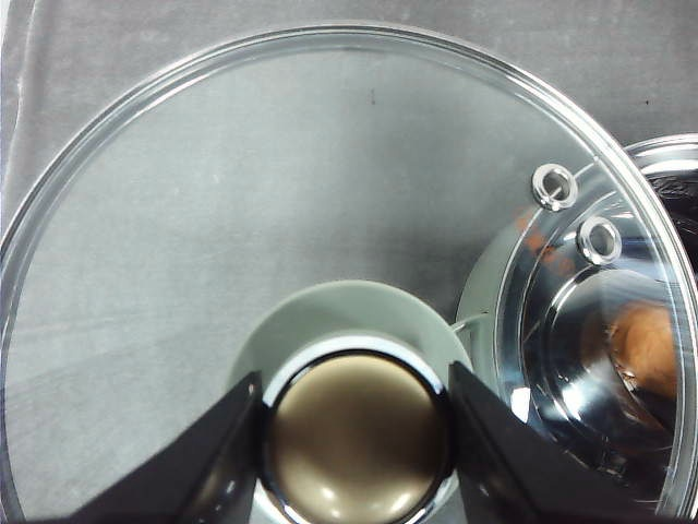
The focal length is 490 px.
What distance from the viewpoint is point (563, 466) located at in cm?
7.2

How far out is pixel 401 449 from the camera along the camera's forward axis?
0.085 meters

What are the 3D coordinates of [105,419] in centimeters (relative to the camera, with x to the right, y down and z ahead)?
(-20.6, 12.6, 39.8)

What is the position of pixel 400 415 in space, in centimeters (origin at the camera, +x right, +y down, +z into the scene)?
(0.7, 3.1, 9.9)

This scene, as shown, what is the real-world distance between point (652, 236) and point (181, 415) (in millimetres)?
358

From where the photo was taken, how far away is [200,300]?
0.416m

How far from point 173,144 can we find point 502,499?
44.2 cm

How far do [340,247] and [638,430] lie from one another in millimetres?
256

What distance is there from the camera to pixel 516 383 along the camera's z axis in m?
0.264

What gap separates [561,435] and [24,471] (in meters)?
0.409

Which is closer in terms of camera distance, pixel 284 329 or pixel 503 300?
pixel 284 329

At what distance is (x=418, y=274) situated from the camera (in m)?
0.411

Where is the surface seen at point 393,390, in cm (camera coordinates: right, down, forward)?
(0.6, 2.7, 10.2)

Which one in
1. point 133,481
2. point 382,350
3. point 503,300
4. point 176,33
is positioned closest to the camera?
point 133,481

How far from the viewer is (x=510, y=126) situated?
1.422 ft

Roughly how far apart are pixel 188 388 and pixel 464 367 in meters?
0.345

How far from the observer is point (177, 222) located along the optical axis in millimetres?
431

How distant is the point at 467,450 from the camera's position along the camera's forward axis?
93 mm

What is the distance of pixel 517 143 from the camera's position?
0.432 meters

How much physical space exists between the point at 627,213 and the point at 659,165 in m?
0.145

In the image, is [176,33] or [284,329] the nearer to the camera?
[284,329]

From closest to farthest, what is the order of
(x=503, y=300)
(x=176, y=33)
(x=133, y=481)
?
(x=133, y=481), (x=503, y=300), (x=176, y=33)

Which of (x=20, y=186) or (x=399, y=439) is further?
(x=20, y=186)
